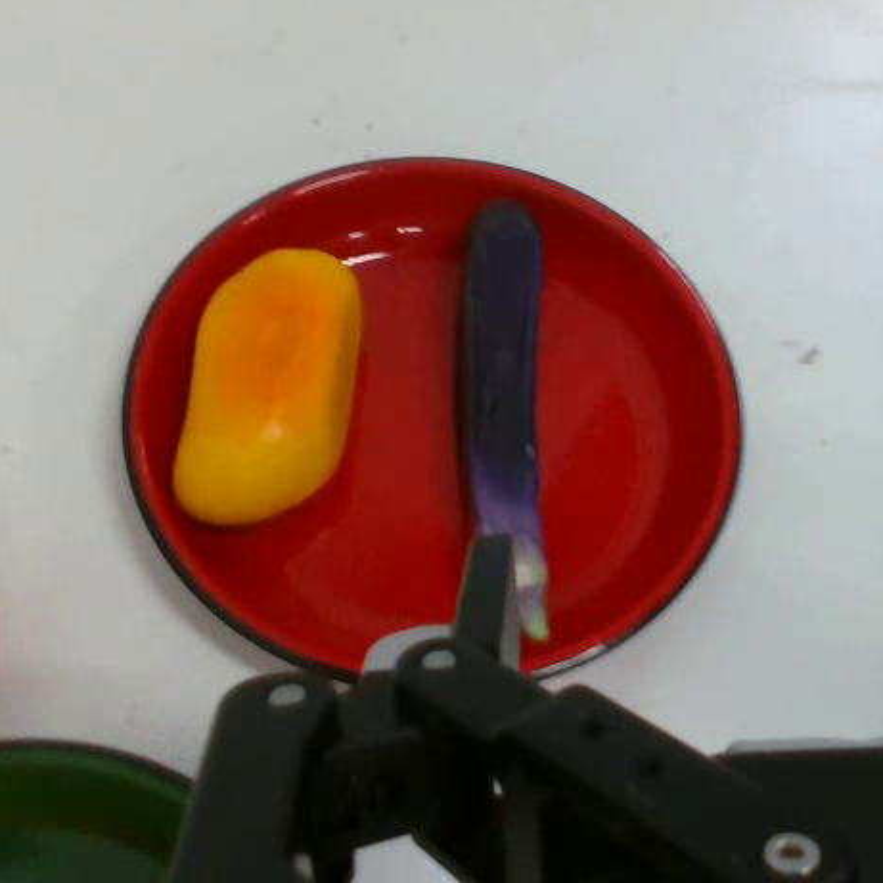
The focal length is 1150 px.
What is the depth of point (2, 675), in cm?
42.6
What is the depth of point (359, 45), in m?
0.612
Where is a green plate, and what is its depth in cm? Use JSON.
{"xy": [56, 811], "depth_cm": 38.5}
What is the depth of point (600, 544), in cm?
47.2
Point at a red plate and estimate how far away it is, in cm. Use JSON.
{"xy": [359, 566], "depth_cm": 45.9}
